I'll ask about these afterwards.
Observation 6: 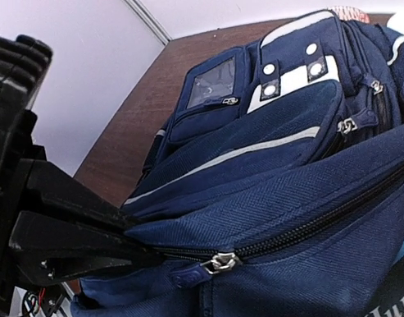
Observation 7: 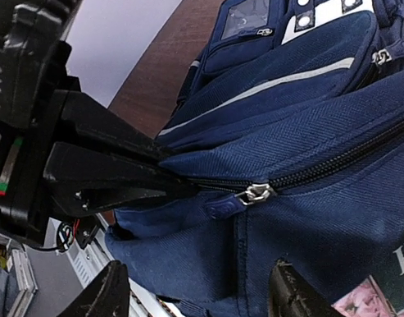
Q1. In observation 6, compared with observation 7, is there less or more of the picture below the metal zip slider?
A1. Less

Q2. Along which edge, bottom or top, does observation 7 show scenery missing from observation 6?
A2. Bottom

